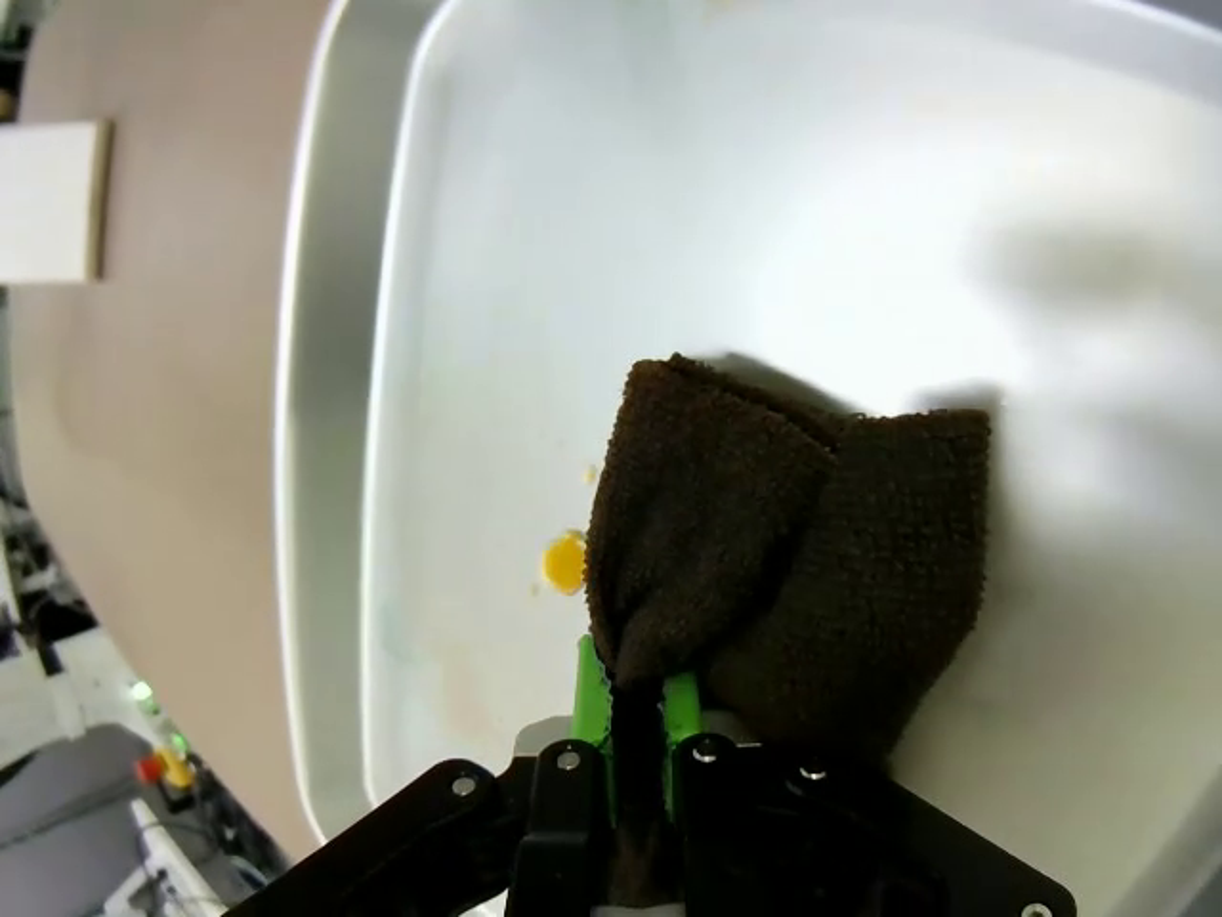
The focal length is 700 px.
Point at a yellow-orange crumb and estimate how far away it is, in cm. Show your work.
Position in the image: (564, 558)
Edges: (564, 533), (564, 595)
Apparent size = 595 - 533 = 62 px
Real size ≈ 1.7 cm
Depth = focal length · real size / apparent size = 700 · 1.7 / 62 = 19.2 cm
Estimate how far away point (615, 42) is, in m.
0.142
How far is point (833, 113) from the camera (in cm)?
12.1
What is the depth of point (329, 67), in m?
0.160
